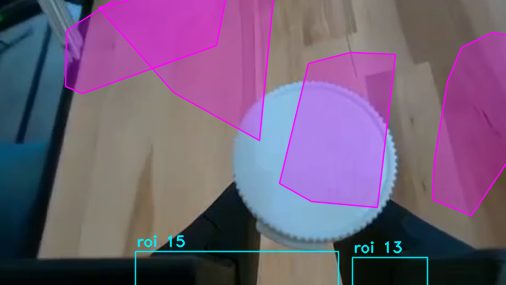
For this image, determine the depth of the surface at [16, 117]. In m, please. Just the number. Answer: 1.927
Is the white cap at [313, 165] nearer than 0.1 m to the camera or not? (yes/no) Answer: Yes
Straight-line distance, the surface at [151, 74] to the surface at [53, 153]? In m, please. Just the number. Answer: 0.137
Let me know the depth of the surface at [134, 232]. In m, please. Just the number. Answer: 0.298
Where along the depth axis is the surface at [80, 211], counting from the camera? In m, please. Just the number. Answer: 0.333
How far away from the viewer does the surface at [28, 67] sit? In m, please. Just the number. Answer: 2.051
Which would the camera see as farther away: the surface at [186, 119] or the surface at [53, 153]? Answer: surface at [53, 153]
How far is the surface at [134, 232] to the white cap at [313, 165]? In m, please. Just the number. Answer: 0.270
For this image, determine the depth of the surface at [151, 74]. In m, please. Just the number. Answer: 0.353
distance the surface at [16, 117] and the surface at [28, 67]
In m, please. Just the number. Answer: 0.321
